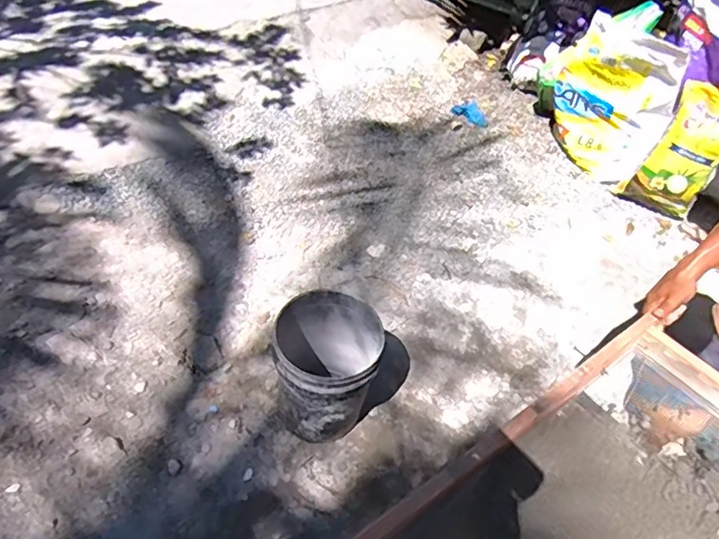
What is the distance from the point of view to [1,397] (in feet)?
5.175

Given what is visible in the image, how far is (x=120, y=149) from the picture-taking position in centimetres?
242.7

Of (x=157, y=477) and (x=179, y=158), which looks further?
(x=179, y=158)

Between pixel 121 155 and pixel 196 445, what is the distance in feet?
4.662

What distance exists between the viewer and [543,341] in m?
2.011

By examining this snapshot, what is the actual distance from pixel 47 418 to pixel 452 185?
190.8 cm

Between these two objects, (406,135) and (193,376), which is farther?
(406,135)

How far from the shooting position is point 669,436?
88.0cm

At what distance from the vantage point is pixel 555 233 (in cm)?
251.3

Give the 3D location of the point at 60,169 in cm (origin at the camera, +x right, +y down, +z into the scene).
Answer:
(-124.9, -41.8, 227.7)

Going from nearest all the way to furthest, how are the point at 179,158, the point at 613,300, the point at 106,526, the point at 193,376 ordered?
the point at 106,526, the point at 193,376, the point at 613,300, the point at 179,158

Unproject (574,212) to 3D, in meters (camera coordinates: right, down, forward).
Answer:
(1.047, -0.278, 2.652)

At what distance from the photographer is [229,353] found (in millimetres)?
1838

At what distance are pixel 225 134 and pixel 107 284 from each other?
3.450 ft

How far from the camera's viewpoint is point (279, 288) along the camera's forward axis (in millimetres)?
2039

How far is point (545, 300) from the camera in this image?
7.112ft

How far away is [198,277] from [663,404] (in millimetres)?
1590

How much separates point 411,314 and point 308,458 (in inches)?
27.21

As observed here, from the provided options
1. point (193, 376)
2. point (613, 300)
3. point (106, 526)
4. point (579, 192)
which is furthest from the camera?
point (579, 192)

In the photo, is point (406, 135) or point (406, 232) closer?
point (406, 232)

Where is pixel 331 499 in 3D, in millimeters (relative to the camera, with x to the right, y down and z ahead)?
(-78, 648, 1534)

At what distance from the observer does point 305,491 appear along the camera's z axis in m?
1.536

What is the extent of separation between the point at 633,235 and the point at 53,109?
106.87 inches
